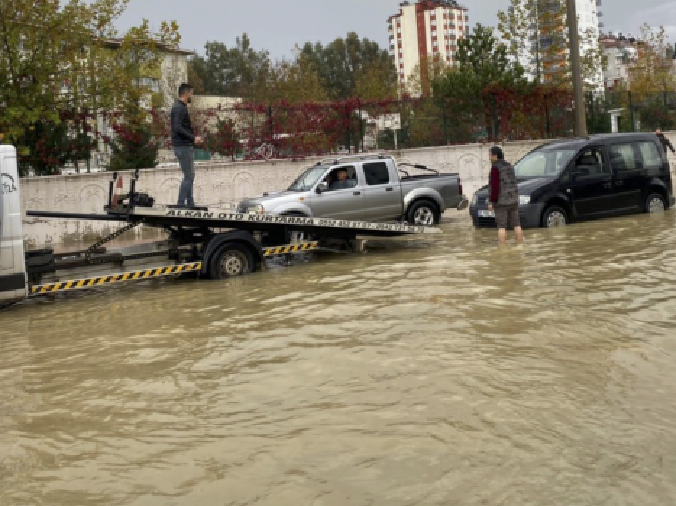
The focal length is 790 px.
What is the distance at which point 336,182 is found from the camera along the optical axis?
15321 mm

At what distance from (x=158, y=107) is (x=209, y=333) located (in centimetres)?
1384

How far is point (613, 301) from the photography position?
8.53 metres

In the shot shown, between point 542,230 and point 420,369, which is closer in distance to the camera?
point 420,369

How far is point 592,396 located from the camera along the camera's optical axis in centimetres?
549

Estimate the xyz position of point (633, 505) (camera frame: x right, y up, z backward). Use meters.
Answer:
(1.44, -1.23, -3.88)

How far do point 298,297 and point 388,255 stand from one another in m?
3.97

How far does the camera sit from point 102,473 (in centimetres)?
461

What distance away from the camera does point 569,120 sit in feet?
94.6

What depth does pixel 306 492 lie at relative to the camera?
421 centimetres

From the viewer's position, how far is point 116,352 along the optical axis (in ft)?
25.5

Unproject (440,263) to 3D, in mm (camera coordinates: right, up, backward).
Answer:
(1576, -167, -12193)

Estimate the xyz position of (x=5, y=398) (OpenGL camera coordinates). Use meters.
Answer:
(-2.67, -1.17, -6.36)

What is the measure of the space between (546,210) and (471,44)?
17064mm

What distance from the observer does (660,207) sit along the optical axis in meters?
16.8

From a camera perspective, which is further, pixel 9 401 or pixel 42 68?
pixel 42 68

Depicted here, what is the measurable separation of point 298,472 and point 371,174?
1173cm

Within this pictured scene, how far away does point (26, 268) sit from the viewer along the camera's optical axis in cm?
1057

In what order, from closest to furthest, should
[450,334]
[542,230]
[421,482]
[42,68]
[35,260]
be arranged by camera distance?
1. [421,482]
2. [450,334]
3. [35,260]
4. [542,230]
5. [42,68]

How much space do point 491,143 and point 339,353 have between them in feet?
66.0

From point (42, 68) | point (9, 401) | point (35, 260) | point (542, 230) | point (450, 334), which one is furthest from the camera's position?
point (42, 68)

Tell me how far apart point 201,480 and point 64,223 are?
619 inches

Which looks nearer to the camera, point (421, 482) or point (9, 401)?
point (421, 482)
